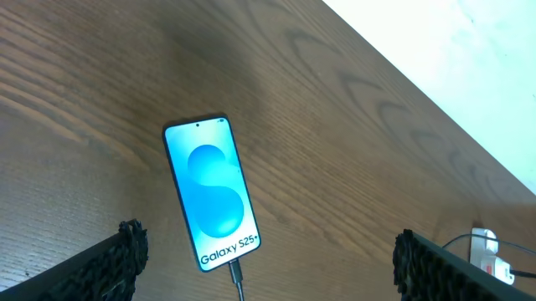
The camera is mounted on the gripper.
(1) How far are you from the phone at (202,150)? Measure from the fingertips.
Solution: 8.4 inches.
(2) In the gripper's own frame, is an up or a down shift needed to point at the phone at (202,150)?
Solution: Down.
